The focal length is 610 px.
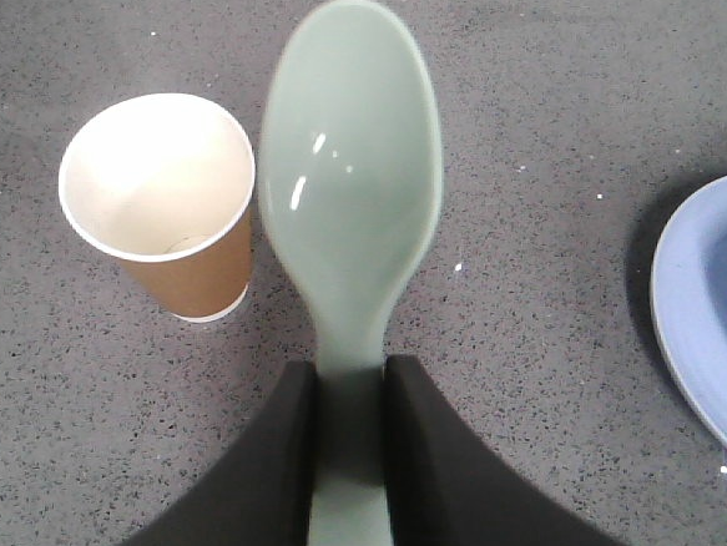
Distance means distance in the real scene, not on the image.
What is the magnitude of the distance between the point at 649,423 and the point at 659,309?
0.221 feet

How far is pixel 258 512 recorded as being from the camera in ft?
0.23

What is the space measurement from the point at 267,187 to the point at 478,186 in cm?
32.0

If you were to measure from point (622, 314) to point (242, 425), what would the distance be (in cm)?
24.7

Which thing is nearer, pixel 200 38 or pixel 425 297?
pixel 425 297

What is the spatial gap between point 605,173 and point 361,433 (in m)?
0.39

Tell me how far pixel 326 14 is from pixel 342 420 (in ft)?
0.31

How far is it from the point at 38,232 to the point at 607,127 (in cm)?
40.7

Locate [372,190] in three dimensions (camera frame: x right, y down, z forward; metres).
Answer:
(0.002, -0.019, 0.141)

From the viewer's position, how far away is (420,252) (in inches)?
5.04

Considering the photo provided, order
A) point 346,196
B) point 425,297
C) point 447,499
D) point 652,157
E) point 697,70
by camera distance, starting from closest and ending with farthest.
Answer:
1. point 447,499
2. point 346,196
3. point 425,297
4. point 652,157
5. point 697,70

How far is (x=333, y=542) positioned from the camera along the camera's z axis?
11.7cm

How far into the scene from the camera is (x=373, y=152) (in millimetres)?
144

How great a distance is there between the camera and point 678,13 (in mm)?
525

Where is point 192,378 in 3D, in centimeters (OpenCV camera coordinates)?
(-10.0, 6.2, 36.4)

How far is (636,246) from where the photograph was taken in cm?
42.6

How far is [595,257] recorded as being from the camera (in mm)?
420

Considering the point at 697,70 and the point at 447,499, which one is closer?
the point at 447,499

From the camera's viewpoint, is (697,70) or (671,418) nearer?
(671,418)

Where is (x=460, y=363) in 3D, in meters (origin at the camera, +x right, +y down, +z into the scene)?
(0.059, 0.055, 0.380)

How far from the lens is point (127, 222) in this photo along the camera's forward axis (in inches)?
12.79

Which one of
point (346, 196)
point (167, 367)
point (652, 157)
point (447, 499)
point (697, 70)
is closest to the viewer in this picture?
point (447, 499)

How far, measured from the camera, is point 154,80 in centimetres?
45.0
